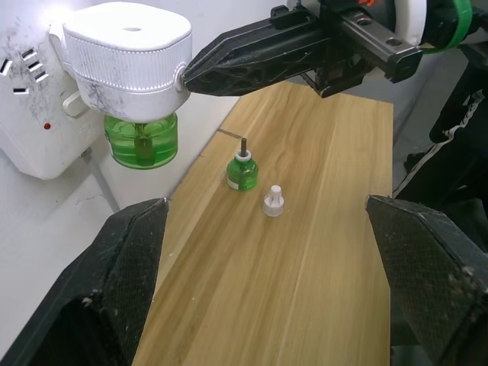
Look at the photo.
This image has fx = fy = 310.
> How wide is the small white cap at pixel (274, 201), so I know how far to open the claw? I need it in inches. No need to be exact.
1 inch
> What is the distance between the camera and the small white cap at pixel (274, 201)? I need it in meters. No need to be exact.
0.38 meters
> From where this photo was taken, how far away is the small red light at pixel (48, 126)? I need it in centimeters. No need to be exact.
17 centimeters
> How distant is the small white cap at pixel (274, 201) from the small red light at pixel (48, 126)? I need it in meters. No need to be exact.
0.26 meters
